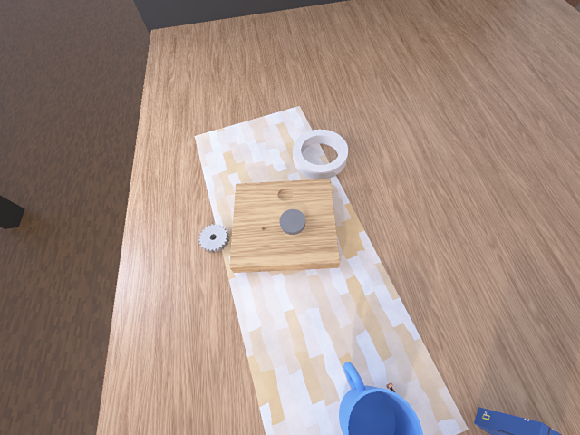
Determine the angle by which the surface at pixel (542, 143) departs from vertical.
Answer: about 90°
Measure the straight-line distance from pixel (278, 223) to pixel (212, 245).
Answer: about 12 cm
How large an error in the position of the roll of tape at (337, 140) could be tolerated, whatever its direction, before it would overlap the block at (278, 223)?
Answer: about 2 cm
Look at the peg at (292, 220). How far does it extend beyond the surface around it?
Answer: about 1 cm
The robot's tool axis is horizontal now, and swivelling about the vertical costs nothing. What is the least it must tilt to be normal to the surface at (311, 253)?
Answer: about 90°
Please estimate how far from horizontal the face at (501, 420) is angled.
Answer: about 90°
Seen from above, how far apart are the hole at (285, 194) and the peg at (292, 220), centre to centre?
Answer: about 6 cm
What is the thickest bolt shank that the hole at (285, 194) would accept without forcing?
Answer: about 3 cm
